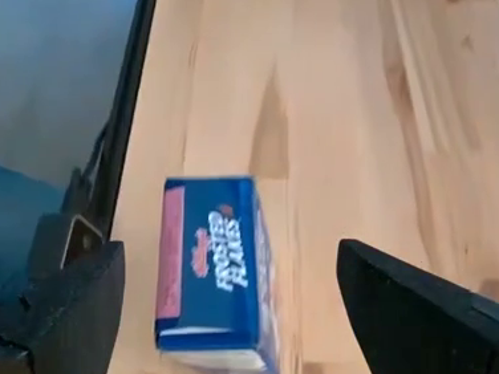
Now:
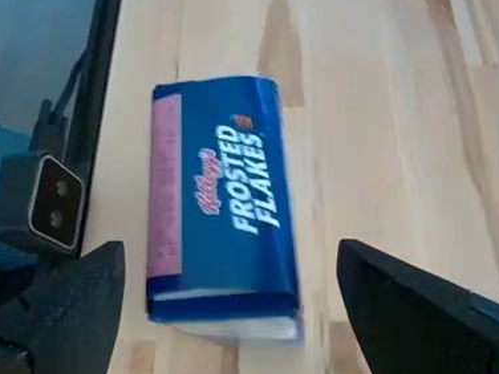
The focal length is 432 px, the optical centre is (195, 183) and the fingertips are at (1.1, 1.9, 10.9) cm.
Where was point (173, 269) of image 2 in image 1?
[174, 313]
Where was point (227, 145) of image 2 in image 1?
[215, 227]
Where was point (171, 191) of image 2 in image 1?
[175, 259]
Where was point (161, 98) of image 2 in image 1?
[170, 189]
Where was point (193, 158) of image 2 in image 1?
[191, 235]
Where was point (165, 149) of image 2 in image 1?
[172, 228]
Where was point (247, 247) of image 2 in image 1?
[226, 299]
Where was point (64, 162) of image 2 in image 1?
[90, 220]
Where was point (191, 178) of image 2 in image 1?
[189, 250]
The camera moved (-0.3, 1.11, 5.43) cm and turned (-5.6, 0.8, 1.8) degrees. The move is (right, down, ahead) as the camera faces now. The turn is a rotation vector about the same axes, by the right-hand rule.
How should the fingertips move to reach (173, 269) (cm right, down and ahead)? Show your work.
In image 1: (174, 313)
Lens distortion: small
Without the rotation = (174, 313) rotated by (5.6, -0.8, -1.8) degrees = (172, 269)
Parallax in x = 172 - 173 = -1 px, too small to triangulate
Depth by eye: about 11.0 cm
Right of the camera = (x - centre x) * depth / focal length = (173 - 195) * 11.0 / 432 = -0.6 cm
Down from the camera = (y - centre y) * depth / focal length = (269 - 183) * 11.0 / 432 = 2.2 cm
From the fingertips = (right, down, depth) - fingertips = (-0.6, 2.2, 11.0) - (1.1, 1.9, 10.9) = (-1.7, 0.3, 0.1) cm
Between the fingers? yes
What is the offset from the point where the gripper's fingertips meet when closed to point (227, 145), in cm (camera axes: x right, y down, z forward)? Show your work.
In image 1: (215, 227)
Lens distortion: small
Without the rotation = (215, 227) rotated by (5.6, -0.8, -1.8) degrees = (210, 184)
Parallax in y = 184 - 145 = 39 px
Pixels from centre = 184 - 183 = 1 px
Depth = (focal length * move down - pixels from centre * move ahead) / parallax = (432 * 1.11 - 1 * 5.43) / 39 = (479.52 - 5.43) / 39 = 474.09 / 39 = 12.2 cm
Right of the camera = (x - centre x) * depth / focal length = (227 - 195) * 12.2 / 432 = 0.9 cm
Down from the camera = (y - centre y) * depth / focal length = (145 - 183) * 12.2 / 432 = -1.1 cm
From the fingertips = (right, down, depth) - fingertips = (0.9, -1.1, 12.2) - (1.1, 1.9, 10.9) = (-0.2, -3.0, 1.3) cm
Between the fingers? no
